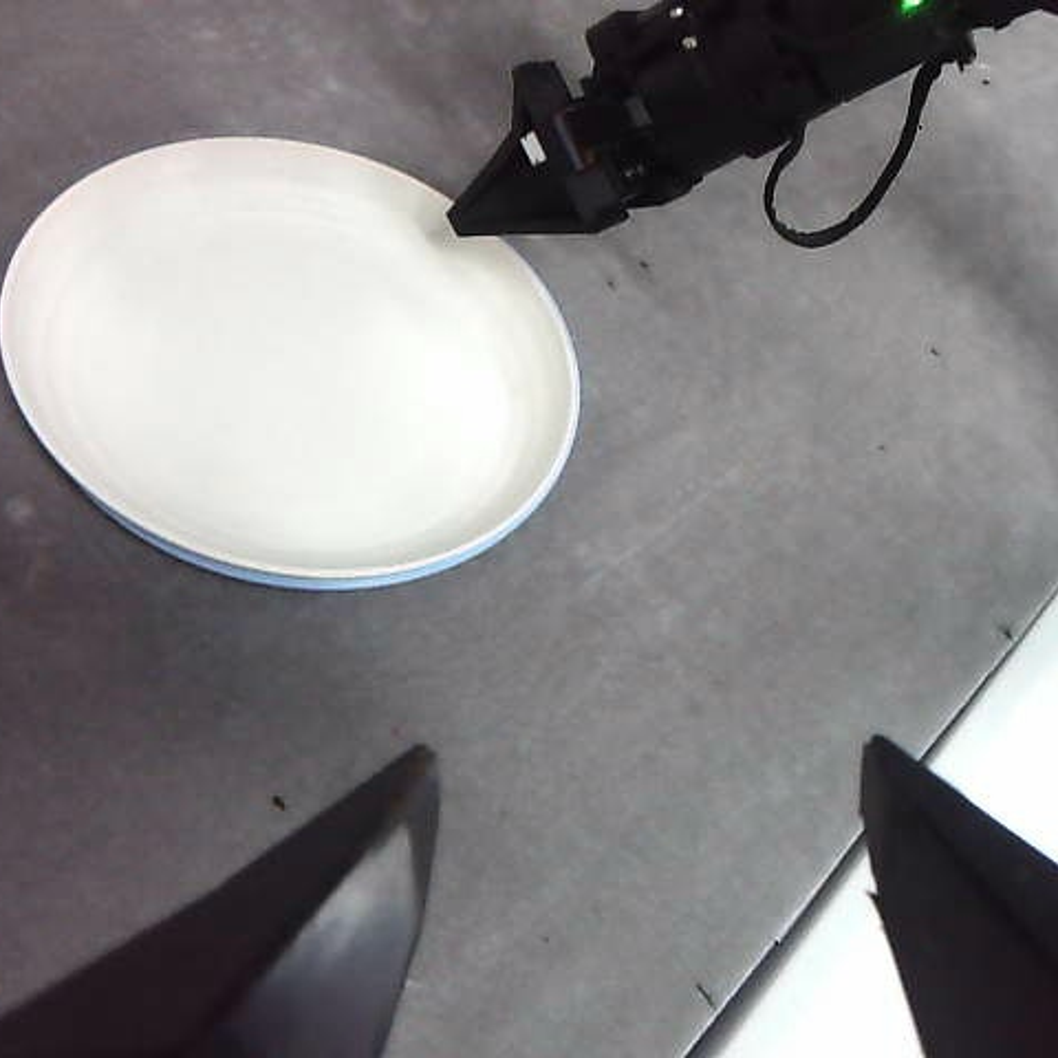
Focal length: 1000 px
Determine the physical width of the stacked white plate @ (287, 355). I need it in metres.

0.214 metres

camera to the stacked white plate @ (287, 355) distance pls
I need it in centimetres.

40.0 centimetres

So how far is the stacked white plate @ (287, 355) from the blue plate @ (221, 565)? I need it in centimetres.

9.7 centimetres

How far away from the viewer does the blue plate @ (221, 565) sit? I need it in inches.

13.7 inches

